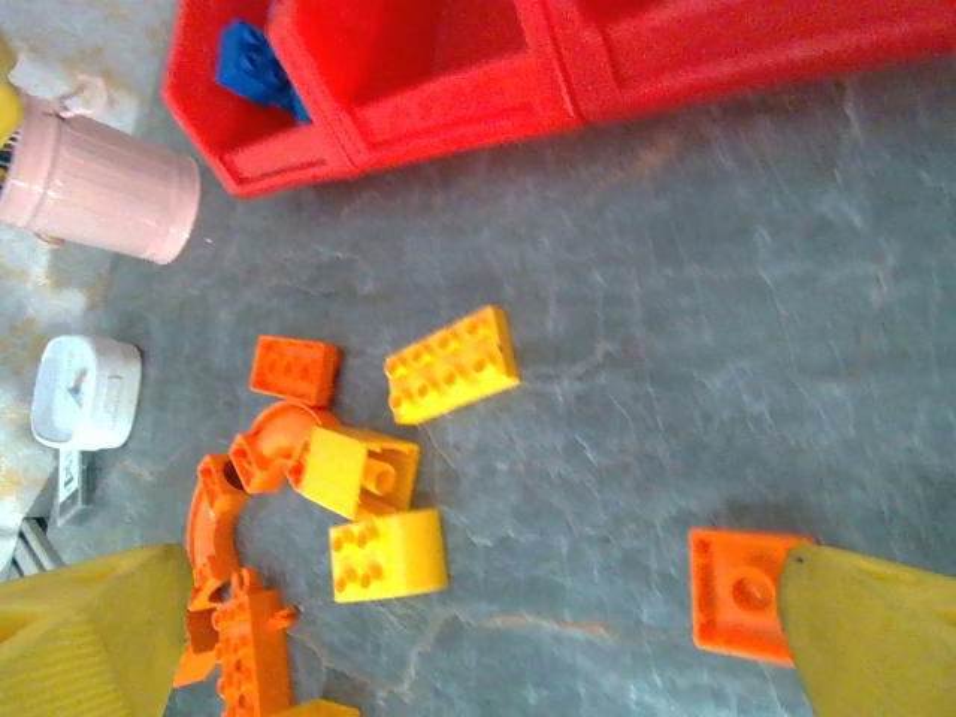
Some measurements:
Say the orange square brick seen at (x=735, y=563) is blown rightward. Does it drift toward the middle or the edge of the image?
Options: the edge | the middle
the edge
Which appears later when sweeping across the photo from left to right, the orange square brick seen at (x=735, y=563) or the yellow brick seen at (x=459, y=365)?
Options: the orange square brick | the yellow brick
the orange square brick
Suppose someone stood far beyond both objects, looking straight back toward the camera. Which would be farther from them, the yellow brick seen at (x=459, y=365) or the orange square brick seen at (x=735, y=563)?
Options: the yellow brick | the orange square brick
the orange square brick
